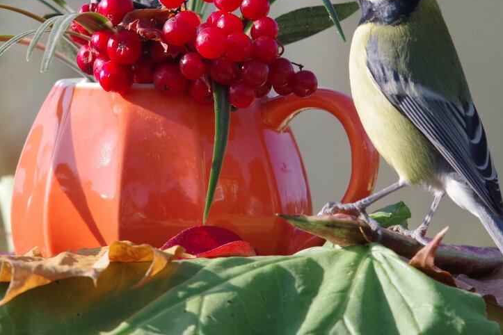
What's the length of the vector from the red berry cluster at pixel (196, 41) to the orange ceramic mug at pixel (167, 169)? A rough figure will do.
4 cm
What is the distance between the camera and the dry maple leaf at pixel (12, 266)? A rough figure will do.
37 cm
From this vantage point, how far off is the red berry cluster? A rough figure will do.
42 cm
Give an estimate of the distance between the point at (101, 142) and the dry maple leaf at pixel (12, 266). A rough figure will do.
8 cm
